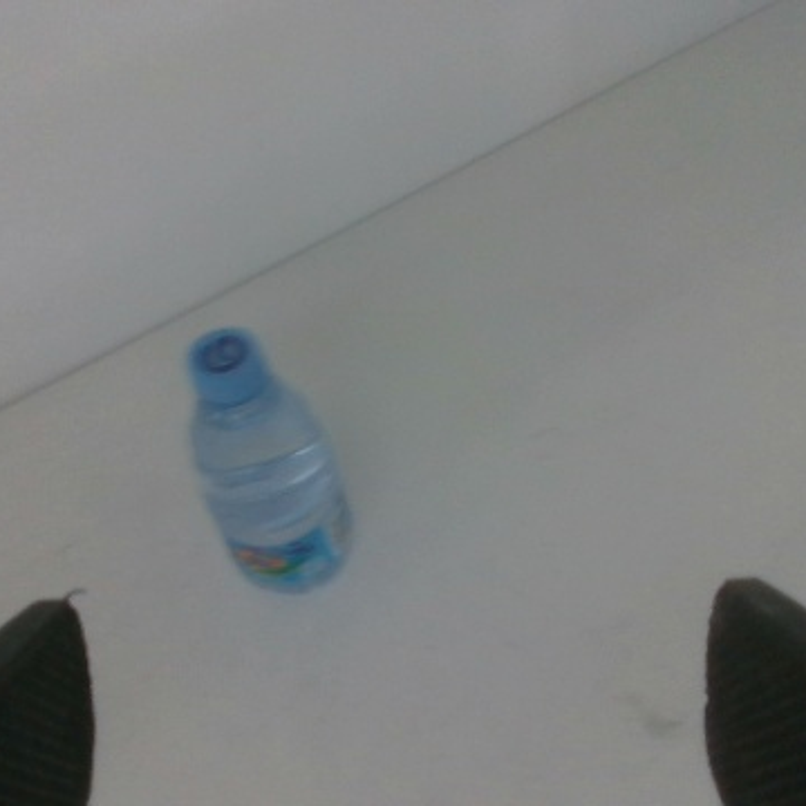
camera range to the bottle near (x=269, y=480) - 43 centimeters
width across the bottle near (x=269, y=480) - 6 centimeters
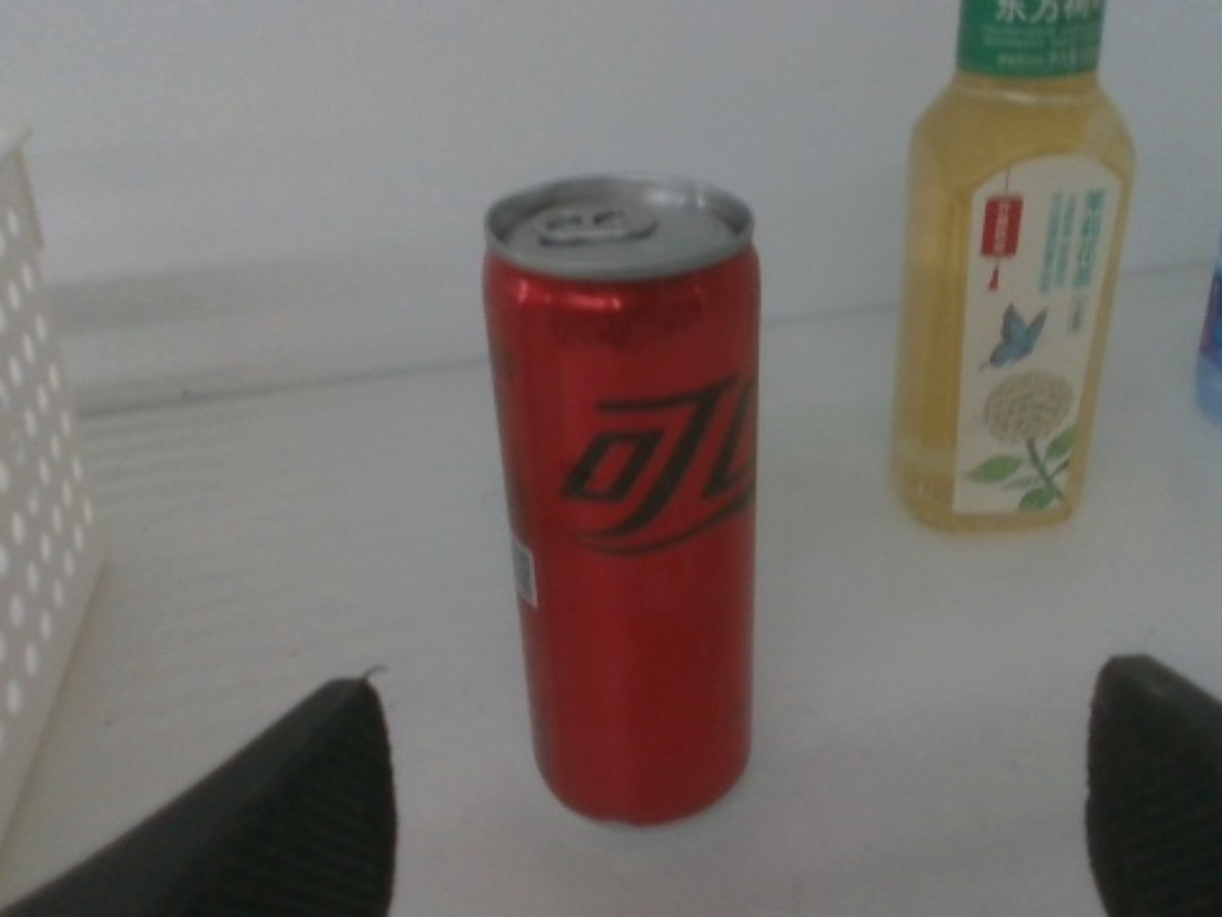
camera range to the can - 21 centimeters
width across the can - 5 centimeters
